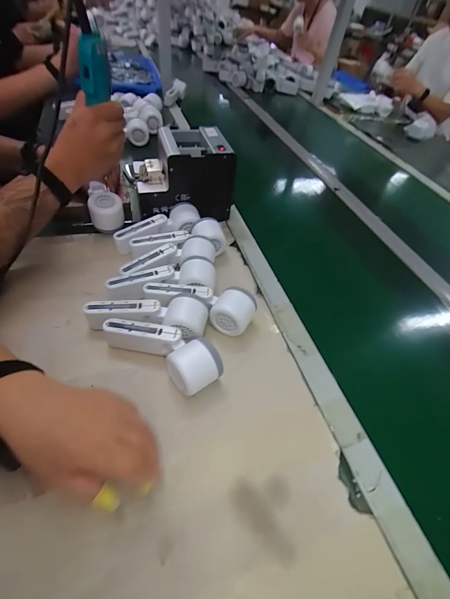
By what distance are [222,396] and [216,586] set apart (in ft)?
0.58

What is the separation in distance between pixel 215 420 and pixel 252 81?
1.36 metres

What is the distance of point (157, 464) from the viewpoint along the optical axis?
274 mm

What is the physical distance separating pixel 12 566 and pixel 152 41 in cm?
180.4

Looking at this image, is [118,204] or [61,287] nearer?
[61,287]

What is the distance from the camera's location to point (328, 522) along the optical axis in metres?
0.30

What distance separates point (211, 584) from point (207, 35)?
6.460ft

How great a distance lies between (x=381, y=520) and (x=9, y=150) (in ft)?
2.68

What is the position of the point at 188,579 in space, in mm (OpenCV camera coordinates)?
(-33, 253, 262)

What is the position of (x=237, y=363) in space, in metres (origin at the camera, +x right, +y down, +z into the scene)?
(0.018, 0.092, 0.416)

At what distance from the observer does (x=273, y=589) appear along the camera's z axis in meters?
0.26

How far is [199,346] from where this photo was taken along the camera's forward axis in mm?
366

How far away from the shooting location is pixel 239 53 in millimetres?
1240

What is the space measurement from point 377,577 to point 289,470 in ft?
0.38

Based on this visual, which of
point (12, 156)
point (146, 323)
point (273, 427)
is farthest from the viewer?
point (12, 156)

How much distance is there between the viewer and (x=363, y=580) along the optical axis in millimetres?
273

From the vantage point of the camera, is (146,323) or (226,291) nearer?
(146,323)

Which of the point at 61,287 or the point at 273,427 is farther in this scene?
the point at 61,287

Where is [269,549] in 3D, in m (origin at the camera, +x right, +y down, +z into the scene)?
(0.043, 0.242, 0.280)

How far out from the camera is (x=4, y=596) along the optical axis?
0.24m

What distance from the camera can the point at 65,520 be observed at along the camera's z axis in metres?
0.28

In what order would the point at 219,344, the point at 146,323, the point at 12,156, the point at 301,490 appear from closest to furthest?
the point at 301,490, the point at 146,323, the point at 219,344, the point at 12,156

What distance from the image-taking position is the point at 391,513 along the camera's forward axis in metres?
0.31
